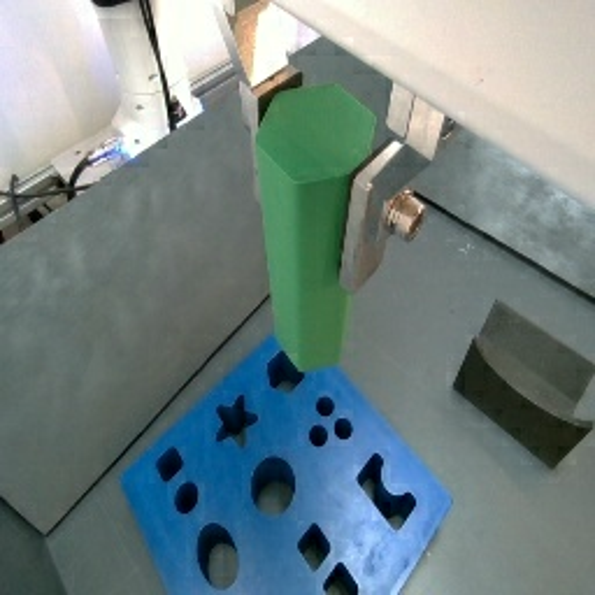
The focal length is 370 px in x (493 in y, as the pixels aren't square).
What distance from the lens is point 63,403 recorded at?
0.381 metres

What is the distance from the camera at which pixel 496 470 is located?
1.299 ft

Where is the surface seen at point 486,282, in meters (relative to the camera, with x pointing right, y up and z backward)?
(0.291, 0.020, -0.535)

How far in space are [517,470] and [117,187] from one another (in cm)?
50.7

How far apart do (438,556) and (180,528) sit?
0.820 ft

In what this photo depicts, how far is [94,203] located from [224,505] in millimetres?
281

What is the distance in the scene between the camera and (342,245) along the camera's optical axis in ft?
0.440

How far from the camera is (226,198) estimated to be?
0.493 m

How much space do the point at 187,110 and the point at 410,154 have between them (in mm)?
551

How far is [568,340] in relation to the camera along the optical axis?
1.569 ft

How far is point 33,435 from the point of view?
1.198 feet

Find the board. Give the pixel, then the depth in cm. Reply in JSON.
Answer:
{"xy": [291, 477], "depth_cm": 36.4}

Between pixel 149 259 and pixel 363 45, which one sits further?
pixel 149 259

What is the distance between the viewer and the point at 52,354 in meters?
0.376

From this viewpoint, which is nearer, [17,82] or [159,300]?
[159,300]

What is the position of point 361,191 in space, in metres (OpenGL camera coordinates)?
(0.021, 0.024, -0.108)

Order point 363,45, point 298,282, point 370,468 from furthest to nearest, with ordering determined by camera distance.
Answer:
point 370,468, point 298,282, point 363,45

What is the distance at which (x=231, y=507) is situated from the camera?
0.337m
